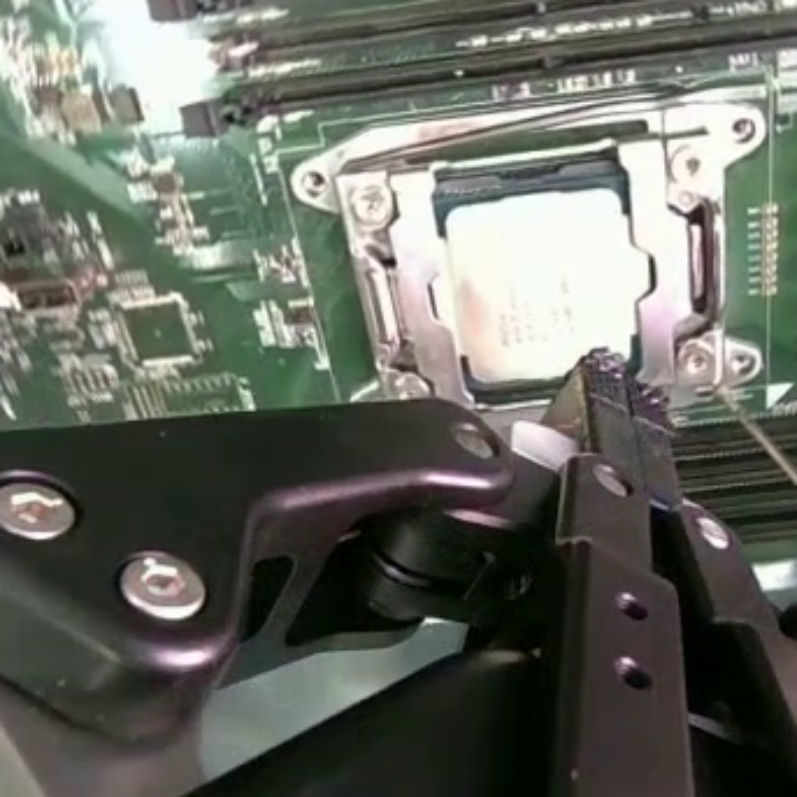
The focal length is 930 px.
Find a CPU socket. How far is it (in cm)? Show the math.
Location: (523, 240)
Endpoints: (527, 110), (541, 398)
Span in the image = sqrt((541 - 527)^2 + (398 - 110)^2) = 288 px
Physical span: about 6.6 cm
Depth = focal length * physical span / span in the image = 930 * 6.6 / 288 = 21.3 cm
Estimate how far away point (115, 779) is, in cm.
6.7
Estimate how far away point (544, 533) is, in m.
0.11
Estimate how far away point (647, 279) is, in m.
0.21
